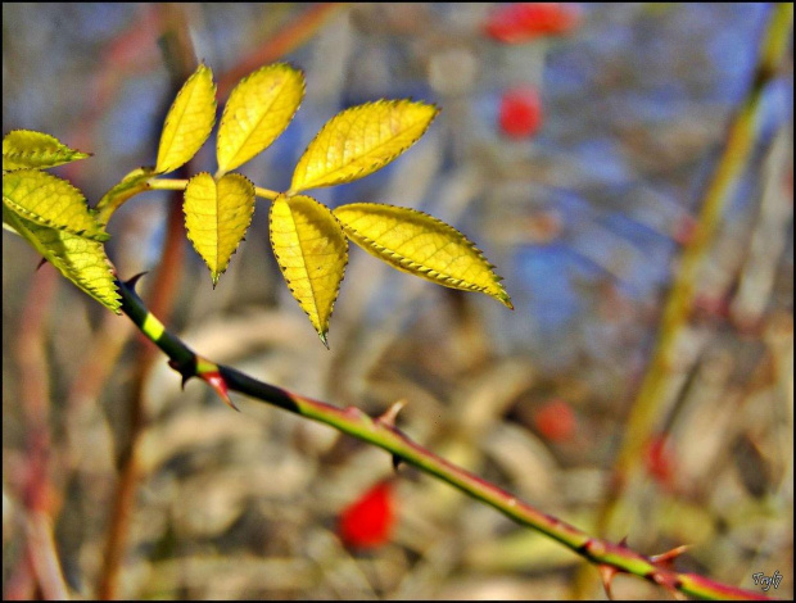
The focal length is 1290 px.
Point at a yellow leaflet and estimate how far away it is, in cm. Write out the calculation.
Pixel: (420, 246)
Edges: (338, 208), (510, 299)
Size in the image = sqrt((510 - 338)^2 + (299 - 208)^2) = 195 px
Actual size ≈ 2.6 cm
Distance from the camera = focal length * actual size / size in the image = 1290 * 2.6 / 195 = 17.2 cm
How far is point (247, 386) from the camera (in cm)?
18.6
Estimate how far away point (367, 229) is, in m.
0.174
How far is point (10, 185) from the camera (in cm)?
16.9
